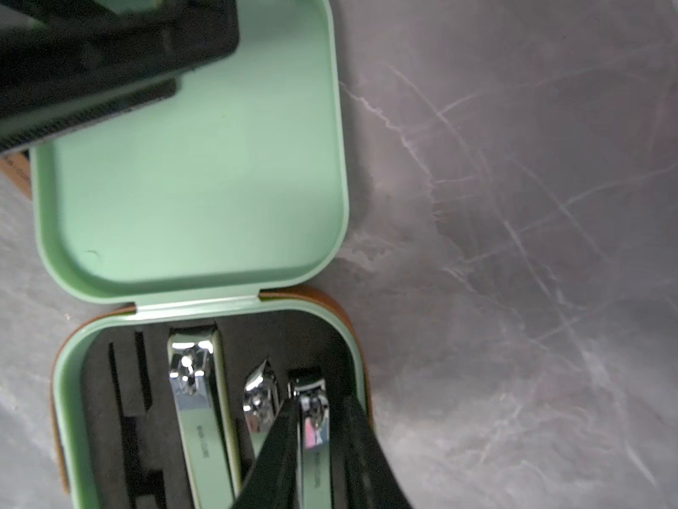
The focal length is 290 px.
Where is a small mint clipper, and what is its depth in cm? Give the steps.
Pixel: (194, 346)
Endpoints: (179, 425), (230, 417)
Apparent size = sqrt((230 - 179)**2 + (425 - 417)**2) = 52 px
Actual size ~ 1.8 cm
Depth = focal length * actual size / apparent size = 290 * 1.8 / 52 = 10.0 cm
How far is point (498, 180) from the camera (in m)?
0.114
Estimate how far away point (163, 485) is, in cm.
11.0
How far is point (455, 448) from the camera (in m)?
0.123
